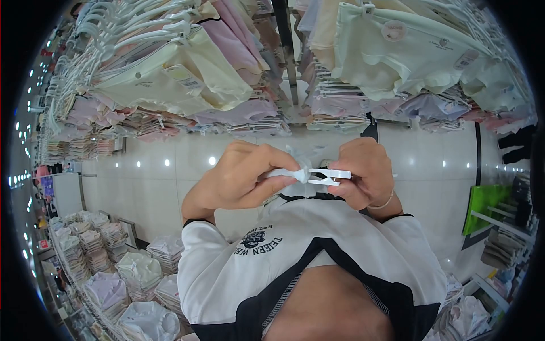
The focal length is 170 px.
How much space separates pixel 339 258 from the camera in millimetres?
185

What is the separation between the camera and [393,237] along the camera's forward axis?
211 millimetres

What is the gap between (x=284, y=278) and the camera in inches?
6.89

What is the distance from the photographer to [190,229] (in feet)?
0.84

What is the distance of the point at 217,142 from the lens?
4.931ft

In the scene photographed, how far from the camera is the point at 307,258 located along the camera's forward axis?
0.20 meters

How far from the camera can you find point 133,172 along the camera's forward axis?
1.52 meters

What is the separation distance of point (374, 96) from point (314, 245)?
29.6 cm

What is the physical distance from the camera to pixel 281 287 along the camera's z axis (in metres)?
0.16

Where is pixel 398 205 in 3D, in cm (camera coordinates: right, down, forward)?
(23.2, 6.2, 27.5)

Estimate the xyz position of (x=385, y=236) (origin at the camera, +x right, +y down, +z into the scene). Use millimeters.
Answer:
(162, 95, 217)

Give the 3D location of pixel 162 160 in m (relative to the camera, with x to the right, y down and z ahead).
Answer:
(-1.126, -0.130, 1.407)

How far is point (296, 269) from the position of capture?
0.18 m
